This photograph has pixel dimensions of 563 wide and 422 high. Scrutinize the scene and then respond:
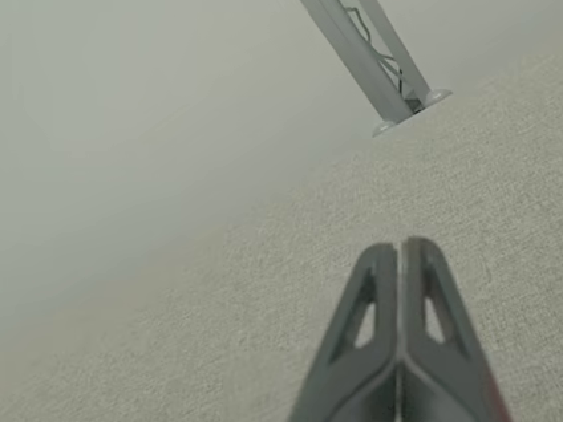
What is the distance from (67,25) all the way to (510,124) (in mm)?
561

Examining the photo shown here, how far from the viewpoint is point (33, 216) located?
36.12 inches

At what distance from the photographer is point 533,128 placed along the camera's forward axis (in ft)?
1.200

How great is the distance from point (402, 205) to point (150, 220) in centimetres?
57.4

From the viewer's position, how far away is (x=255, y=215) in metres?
0.520

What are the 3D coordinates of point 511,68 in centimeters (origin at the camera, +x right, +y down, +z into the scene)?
(16.6, -10.4, 45.2)

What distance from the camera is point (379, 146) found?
484 mm

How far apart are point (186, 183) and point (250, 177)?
0.270 feet

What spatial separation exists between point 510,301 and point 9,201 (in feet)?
2.528

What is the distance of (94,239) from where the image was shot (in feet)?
3.054

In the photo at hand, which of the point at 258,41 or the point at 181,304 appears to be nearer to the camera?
the point at 181,304

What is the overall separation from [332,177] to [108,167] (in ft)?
1.508

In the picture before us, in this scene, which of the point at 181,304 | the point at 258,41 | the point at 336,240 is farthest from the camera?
the point at 258,41

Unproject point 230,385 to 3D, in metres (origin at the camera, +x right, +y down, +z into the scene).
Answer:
(-0.026, 0.094, 0.363)

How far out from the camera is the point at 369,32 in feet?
2.473

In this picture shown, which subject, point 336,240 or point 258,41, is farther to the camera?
point 258,41

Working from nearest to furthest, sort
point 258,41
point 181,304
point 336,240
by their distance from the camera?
point 336,240 < point 181,304 < point 258,41

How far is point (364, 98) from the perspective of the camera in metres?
0.792

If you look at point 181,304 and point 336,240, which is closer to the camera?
point 336,240

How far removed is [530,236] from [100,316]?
37.4 centimetres

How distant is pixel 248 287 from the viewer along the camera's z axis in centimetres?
43.3

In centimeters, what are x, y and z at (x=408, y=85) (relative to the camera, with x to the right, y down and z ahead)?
(15.3, -15.3, 77.5)

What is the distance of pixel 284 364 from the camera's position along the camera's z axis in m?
0.347
